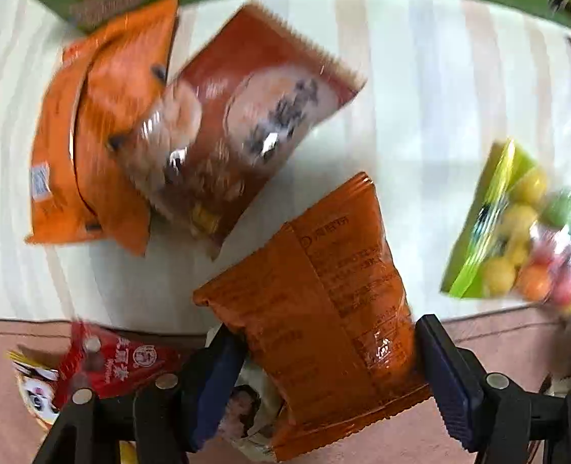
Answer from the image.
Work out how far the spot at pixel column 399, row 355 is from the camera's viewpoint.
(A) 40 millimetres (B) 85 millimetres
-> B
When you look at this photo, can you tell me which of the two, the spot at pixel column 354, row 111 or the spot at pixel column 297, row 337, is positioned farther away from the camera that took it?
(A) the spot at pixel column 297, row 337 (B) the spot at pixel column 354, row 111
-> B
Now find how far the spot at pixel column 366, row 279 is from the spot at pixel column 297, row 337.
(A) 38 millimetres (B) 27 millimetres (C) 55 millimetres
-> B
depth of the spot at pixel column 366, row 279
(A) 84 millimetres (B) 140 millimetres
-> A
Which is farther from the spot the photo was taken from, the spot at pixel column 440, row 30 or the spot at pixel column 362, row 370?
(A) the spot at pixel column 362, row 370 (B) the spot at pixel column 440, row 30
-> B
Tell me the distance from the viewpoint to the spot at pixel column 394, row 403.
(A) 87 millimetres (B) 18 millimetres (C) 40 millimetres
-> A
